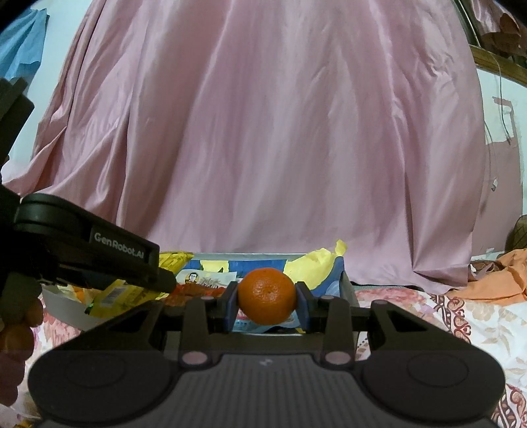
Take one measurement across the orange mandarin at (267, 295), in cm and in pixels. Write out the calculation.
Physical size ≈ 3.2 cm
Edge pixels: (267, 267), (267, 325)
Size in pixels = 325 - 267 = 58 px
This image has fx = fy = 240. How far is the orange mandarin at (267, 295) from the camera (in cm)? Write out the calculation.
Distance = focal length × physical size / size in pixels = 240 × 3.2 / 58 = 13.2 cm
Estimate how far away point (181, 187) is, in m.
0.502
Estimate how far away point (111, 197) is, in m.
0.404
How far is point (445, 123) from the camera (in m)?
0.341
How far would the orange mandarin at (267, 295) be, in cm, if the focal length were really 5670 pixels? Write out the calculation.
Distance = focal length × physical size / size in pixels = 5670 × 3.2 / 58 = 312.8 cm
